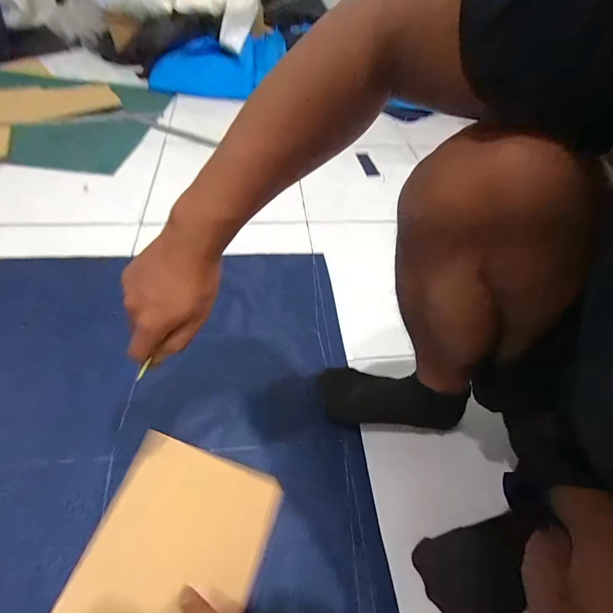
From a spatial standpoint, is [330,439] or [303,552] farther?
[330,439]

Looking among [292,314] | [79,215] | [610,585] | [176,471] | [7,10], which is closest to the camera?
[610,585]

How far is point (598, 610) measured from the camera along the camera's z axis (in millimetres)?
178

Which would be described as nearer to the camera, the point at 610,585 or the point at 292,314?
the point at 610,585

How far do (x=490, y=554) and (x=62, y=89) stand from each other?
1713 millimetres

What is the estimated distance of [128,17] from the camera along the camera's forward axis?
1368 mm

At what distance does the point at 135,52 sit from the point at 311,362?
1.654 m

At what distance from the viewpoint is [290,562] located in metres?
0.445

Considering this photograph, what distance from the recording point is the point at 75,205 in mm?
981

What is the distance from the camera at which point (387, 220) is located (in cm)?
89.7

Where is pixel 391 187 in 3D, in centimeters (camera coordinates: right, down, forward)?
(24.7, -34.4, 99.7)

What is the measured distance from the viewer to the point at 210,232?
0.933ft

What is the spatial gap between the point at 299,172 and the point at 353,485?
16.77 inches

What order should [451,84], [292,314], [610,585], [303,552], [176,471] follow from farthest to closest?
[292,314] > [176,471] > [303,552] > [451,84] > [610,585]

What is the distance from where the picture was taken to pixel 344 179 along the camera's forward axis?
3.170 ft

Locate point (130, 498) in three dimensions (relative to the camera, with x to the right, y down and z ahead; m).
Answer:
(-0.246, 0.270, 0.483)

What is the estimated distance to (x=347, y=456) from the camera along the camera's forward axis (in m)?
0.515

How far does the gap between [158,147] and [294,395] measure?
98.8 centimetres

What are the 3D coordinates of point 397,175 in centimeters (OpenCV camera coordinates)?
(27.2, -39.2, 102.9)

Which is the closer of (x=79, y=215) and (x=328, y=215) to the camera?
(x=328, y=215)

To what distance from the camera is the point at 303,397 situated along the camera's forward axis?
21.98 inches

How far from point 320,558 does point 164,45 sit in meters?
1.778

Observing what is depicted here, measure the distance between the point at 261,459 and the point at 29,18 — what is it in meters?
2.225
